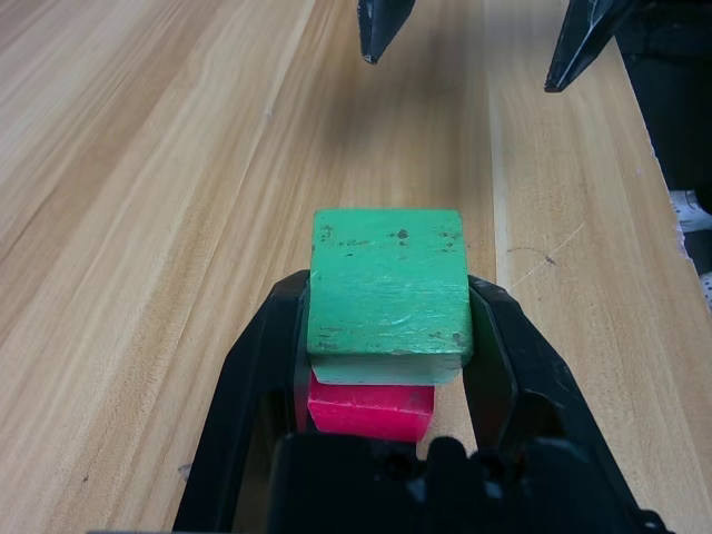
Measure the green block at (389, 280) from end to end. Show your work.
Actual span ≈ 4.7 cm
Endpoints: (389, 209), (389, 383)
Span in pixels = 383 - 209 = 174 px
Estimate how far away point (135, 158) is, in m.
0.27
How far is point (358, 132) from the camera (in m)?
0.27
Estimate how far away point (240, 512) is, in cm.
6.0
